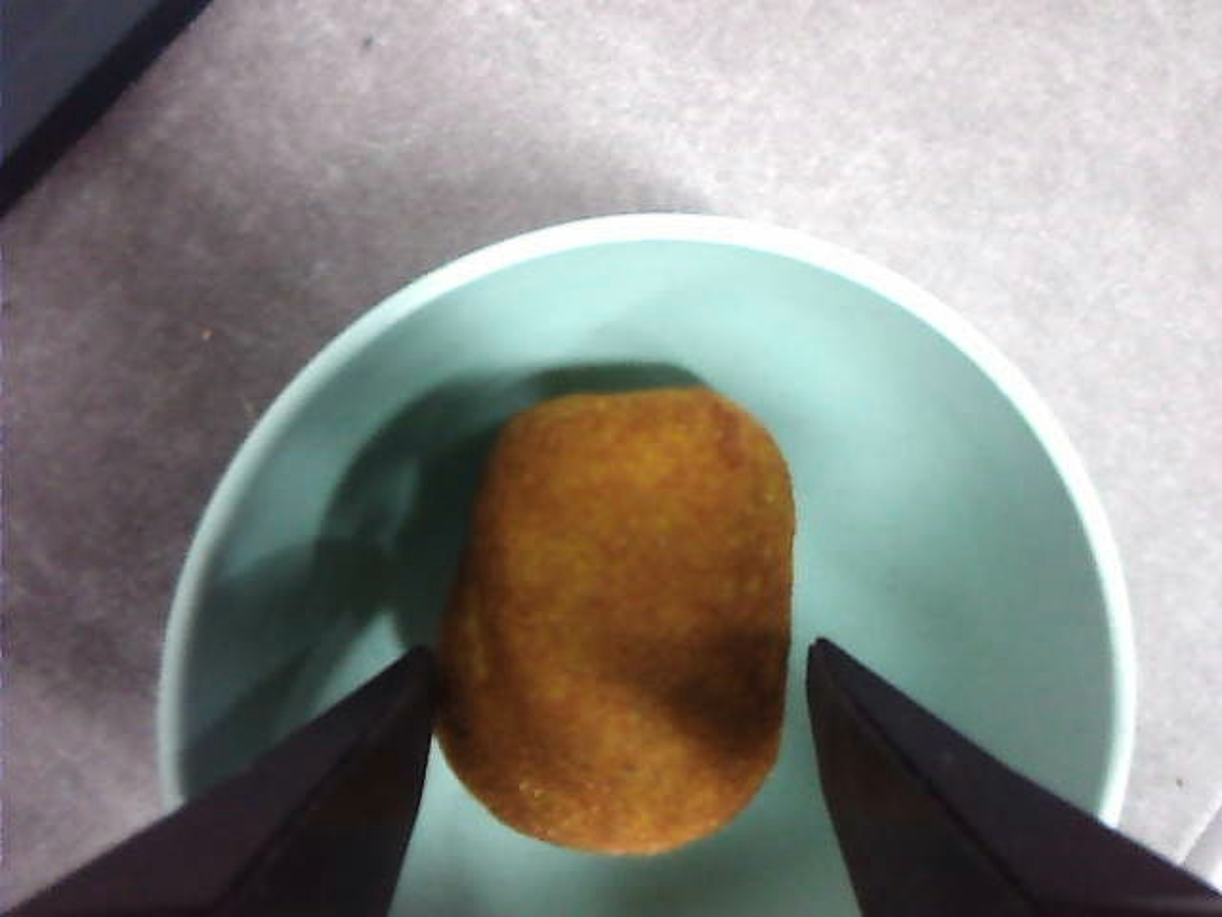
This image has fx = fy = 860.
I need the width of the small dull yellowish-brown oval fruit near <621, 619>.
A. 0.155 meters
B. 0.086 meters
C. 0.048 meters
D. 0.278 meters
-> C
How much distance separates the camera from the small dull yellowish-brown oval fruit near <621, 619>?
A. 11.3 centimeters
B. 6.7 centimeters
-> A
